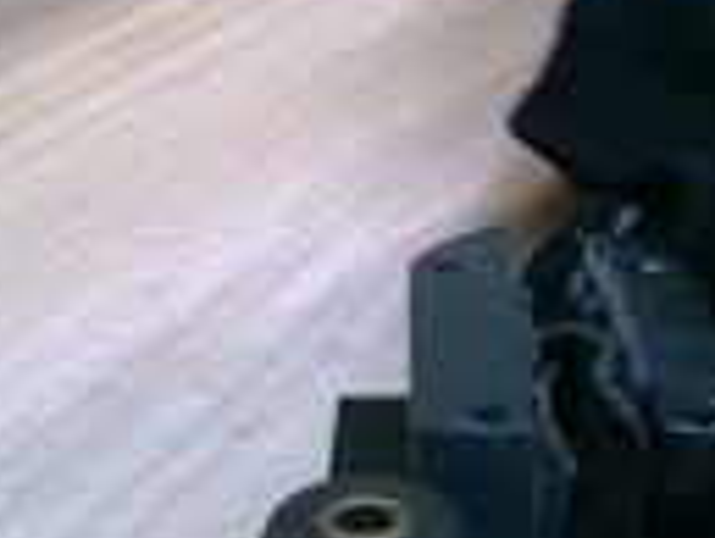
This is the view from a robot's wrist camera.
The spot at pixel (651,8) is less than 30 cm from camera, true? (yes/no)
Yes
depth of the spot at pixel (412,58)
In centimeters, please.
It's roughly 16.6 cm from the lens.
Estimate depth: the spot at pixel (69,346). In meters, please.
Its depth is about 0.131 m.
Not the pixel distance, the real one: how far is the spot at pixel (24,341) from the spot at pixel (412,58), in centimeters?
Around 6.7 cm, point to point.
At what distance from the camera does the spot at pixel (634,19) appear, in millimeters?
150 mm.
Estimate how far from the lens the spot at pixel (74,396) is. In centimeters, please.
About 12.8 cm from the camera.
